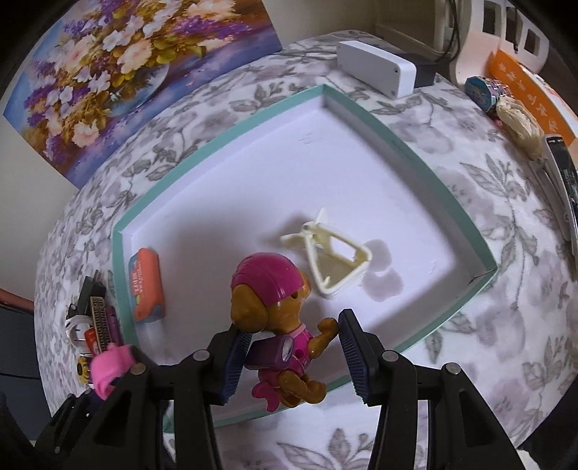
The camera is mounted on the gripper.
Tell me how far into the scene the point at 377,333 sits, measured from the camera.
[a] 22.1cm
[b] 13.6cm
Answer: b
From where the camera stands, is the point at 344,306 or the point at 353,319 closer?
[a] the point at 353,319
[b] the point at 344,306
Answer: a
What's the camera depth reading for the point at 221,318?
[a] 42.3cm
[b] 67.7cm
[c] 26.4cm
[d] 16.5cm
Answer: d
Check whether the point at 240,431 lies at a greater depth than the point at 202,386.
[a] Yes
[b] No
Answer: a
Work out how far the point at 334,412 is from the camera's viewpoint.
[a] 12.7cm
[b] 19.4cm
[c] 29.5cm
Answer: a
